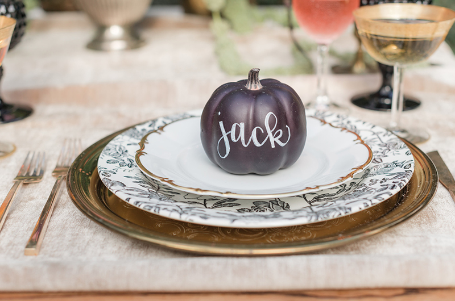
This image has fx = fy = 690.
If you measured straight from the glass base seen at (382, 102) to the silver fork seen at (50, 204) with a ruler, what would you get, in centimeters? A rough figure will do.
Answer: Roughly 47 centimeters.
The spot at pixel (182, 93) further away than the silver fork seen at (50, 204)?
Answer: Yes.
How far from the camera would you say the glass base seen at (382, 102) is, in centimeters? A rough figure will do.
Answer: Roughly 88 centimeters.
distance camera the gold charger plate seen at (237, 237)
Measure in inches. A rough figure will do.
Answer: Roughly 20 inches.
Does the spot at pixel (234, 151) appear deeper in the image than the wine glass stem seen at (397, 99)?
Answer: No.
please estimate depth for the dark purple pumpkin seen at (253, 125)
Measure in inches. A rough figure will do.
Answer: Roughly 22 inches.
